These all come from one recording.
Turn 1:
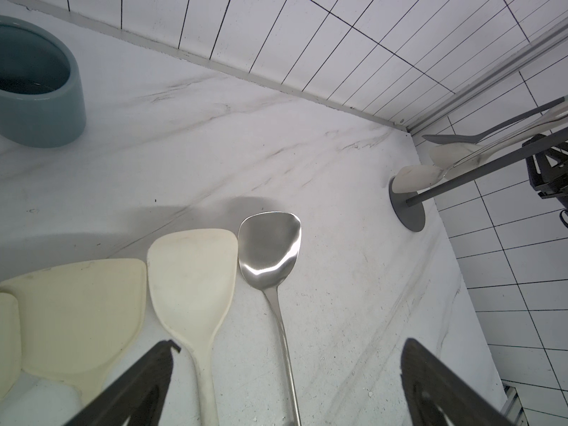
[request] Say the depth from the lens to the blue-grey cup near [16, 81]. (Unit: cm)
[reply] 21.6 centimeters
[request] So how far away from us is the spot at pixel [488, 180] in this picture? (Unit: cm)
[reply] 66.3 centimeters
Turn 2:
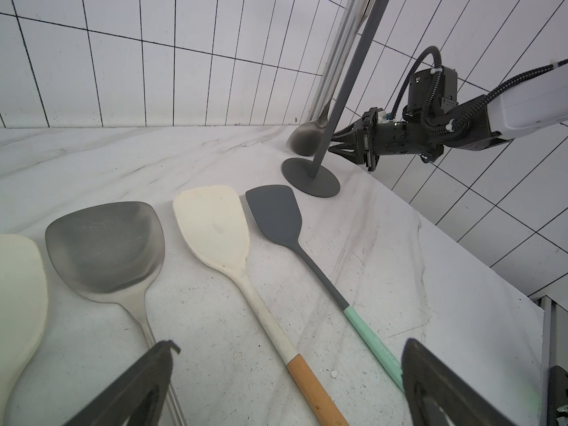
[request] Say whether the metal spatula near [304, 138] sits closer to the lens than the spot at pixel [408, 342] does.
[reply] no
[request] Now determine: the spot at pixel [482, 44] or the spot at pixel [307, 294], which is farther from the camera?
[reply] the spot at pixel [482, 44]
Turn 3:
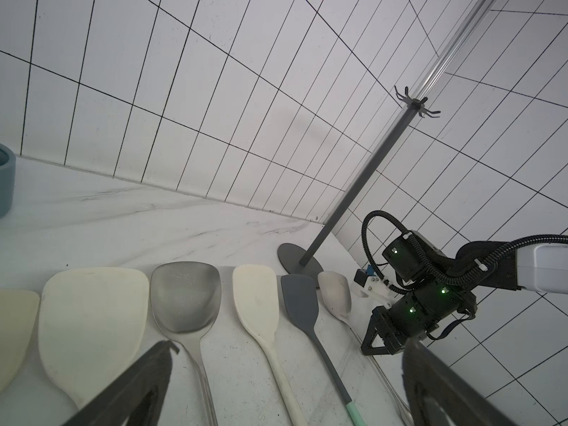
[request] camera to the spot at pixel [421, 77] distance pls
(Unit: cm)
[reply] 79.3 centimeters
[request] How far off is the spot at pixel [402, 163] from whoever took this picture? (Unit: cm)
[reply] 80.4 centimeters
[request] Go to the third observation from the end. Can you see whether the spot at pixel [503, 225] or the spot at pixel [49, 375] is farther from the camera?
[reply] the spot at pixel [503, 225]
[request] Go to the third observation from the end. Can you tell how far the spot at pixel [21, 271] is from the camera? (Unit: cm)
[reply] 19.8 centimeters
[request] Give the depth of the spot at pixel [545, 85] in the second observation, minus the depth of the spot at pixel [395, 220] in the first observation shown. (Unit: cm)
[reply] -28.1 centimeters
